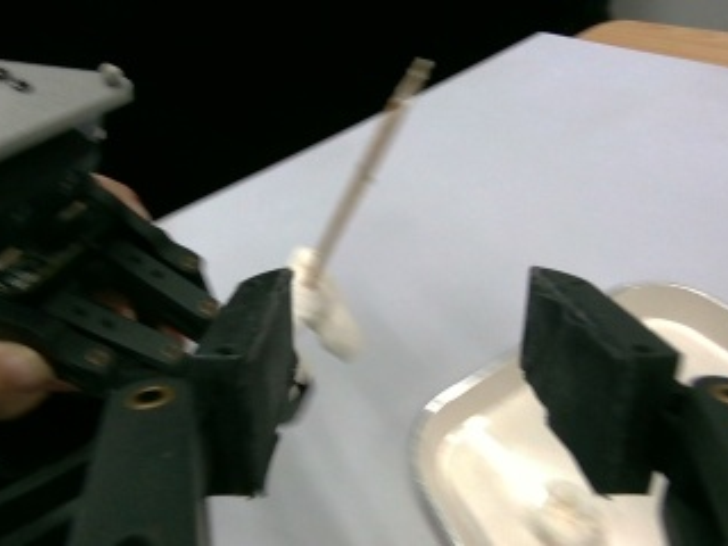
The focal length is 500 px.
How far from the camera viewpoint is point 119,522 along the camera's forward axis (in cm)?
4.8

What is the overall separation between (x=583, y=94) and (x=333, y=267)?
10.31 inches

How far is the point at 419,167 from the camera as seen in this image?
402 mm

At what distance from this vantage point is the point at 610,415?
0.072 meters

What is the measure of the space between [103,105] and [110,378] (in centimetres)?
8.8

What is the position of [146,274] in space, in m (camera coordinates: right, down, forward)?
(-0.081, 0.000, 0.184)

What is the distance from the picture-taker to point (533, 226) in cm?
31.0

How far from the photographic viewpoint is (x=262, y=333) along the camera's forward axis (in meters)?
0.076

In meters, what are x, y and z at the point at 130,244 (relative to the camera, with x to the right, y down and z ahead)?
(-0.090, -0.011, 0.192)

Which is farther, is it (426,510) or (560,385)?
(426,510)

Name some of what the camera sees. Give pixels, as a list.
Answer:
- skewer [367,171]

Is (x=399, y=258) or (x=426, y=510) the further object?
(x=399, y=258)

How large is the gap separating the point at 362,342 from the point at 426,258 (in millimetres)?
74

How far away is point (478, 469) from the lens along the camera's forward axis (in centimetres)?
20.5

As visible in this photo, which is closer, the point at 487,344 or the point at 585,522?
the point at 585,522

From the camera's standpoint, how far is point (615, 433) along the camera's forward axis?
0.072 meters

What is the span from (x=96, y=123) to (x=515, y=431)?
0.200 metres

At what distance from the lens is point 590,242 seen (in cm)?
28.5
